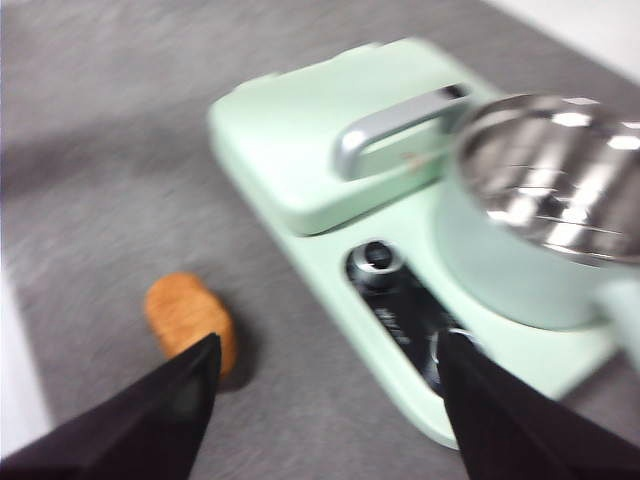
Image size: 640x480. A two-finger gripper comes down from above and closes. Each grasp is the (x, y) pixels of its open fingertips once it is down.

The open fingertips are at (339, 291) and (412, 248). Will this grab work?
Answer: No

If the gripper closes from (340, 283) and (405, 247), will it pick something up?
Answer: No

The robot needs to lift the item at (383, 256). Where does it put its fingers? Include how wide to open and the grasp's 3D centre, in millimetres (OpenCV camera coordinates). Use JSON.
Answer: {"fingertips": [[344, 269], [404, 260]], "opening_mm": 47, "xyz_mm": [35, 20, 339]}

